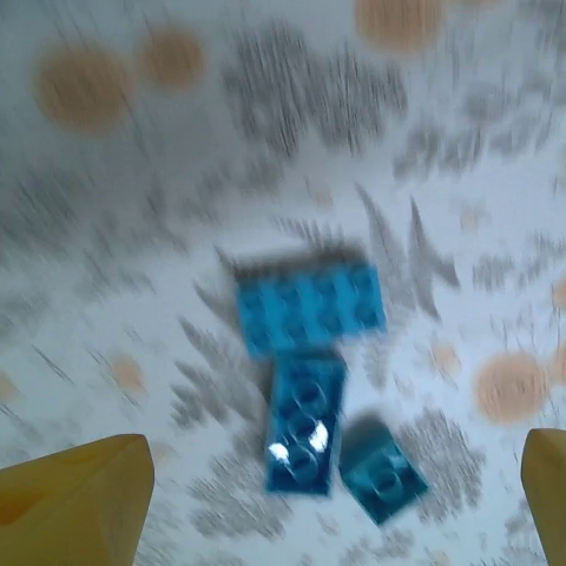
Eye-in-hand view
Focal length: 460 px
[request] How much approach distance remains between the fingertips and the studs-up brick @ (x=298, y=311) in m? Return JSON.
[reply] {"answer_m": 0.107}
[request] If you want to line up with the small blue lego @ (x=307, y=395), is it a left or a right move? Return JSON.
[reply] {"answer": "left"}
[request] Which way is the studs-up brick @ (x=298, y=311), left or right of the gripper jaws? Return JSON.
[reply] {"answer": "left"}
